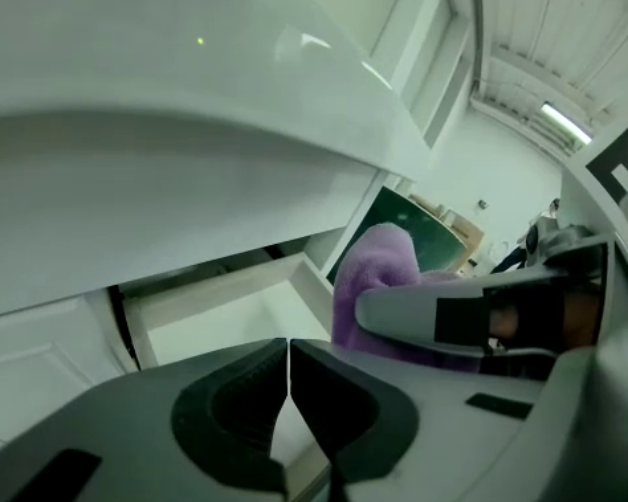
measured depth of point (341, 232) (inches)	11.7
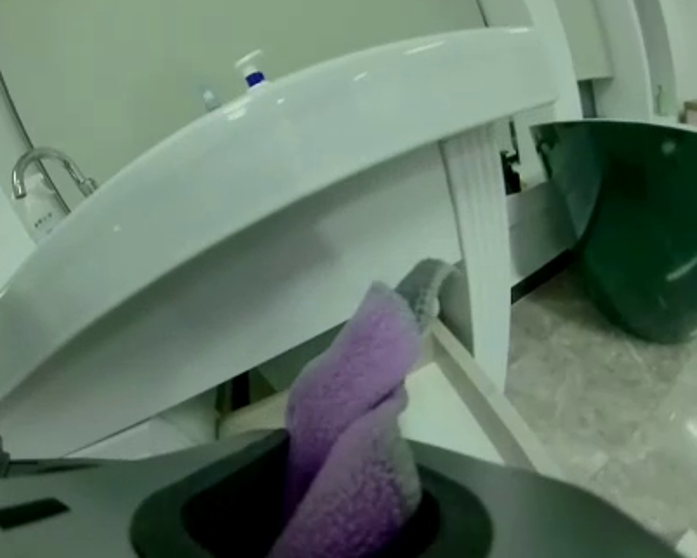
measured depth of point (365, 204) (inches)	6.2
